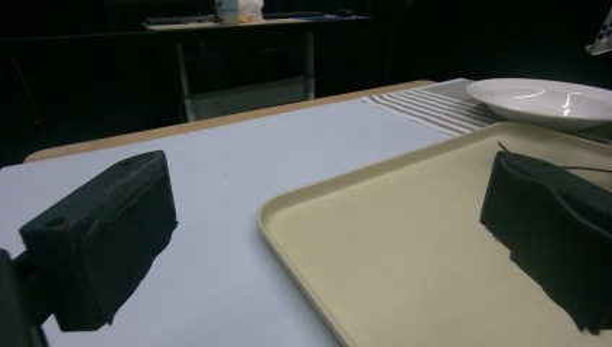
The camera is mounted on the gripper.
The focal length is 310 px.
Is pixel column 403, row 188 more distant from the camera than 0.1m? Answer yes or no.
Yes
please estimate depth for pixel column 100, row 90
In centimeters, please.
About 142.2cm
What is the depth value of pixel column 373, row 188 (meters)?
About 0.291m
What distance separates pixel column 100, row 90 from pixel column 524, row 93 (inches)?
About 63.3in
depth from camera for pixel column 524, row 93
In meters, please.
About 0.497m
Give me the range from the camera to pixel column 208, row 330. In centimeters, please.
About 17.3cm
